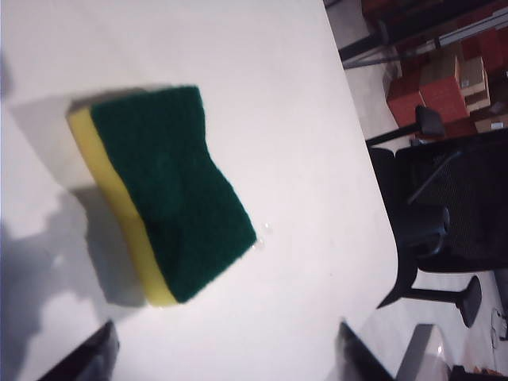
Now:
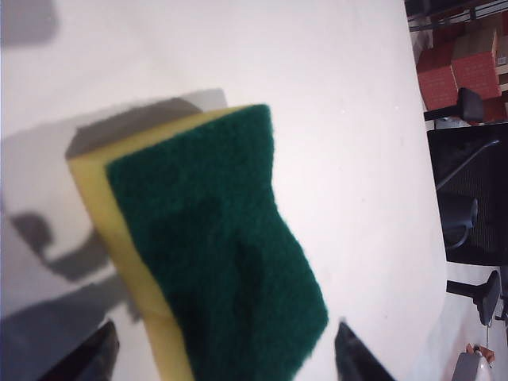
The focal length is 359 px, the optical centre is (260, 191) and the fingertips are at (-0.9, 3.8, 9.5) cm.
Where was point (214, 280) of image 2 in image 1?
[163, 189]
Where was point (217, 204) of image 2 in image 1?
[162, 142]
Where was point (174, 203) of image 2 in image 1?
[132, 137]
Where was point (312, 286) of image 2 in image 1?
[241, 212]
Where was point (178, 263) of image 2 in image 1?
[137, 172]
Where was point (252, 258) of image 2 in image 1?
[191, 183]
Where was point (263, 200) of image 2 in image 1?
[196, 146]
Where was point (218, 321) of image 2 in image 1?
[168, 215]
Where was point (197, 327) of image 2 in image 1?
[153, 215]
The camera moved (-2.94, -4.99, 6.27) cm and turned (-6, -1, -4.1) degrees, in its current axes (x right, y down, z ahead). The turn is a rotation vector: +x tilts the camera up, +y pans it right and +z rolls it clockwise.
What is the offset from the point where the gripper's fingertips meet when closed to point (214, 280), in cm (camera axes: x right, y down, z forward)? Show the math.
Match in image 1: (163, 189)
Lens distortion: small
Corrected for the turn = (163, 189) rotated by (6, 1, 4.1) degrees = (171, 145)
Disparity in y = 145 - 280 = -135 px
Pixels from centre = 145 - 191 = -46 px
Depth = (focal length * move down - pixels from centre * move ahead) / disparity = (359 * (-4.99) - (-46) * 6.27) / (-135) = (-1791.41 - (-288.42)) / (-135) = -1502.99 / (-135) = 11.1 cm
Right of the camera = (x - centre x) * depth / focal length = (214 - 260) * 11.1 / 359 = -1.4 cm
Down from the camera = (y - centre y) * depth / focal length = (280 - 191) * 11.1 / 359 = 2.8 cm
Offset = (right, down, depth) - fingertips = (-1.4, 2.8, 11.1) - (-0.9, 3.8, 9.5) = (-0.5, -1.0, 1.6) cm
Between the fingers? no
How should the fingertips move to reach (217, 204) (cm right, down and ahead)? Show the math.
Match in image 1: (162, 142)
Lens distortion: small
Corrected for the turn = (162, 142) rotated by (6, 1, 4.1) degrees = (172, 97)
Disparity in y = 97 - 204 = -107 px
Pixels from centre = 97 - 191 = -94 px
Depth = (focal length * move down - pixels from centre * move ahead) / disparity = (359 * (-4.99) - (-94) * 6.27) / (-107) = (-1791.41 - (-589.38)) / (-107) = -1202.03 / (-107) = 11.2 cm
Right of the camera = (x - centre x) * depth / focal length = (217 - 260) * 11.2 / 359 = -1.3 cm
Down from the camera = (y - centre y) * depth / focal length = (204 - 191) * 11.2 / 359 = 0.4 cm
Offset = (right, down, depth) - fingertips = (-1.3, 0.4, 11.2) - (-0.9, 3.8, 9.5) = (-0.4, -3.4, 1.7) cm
Between the fingers? no
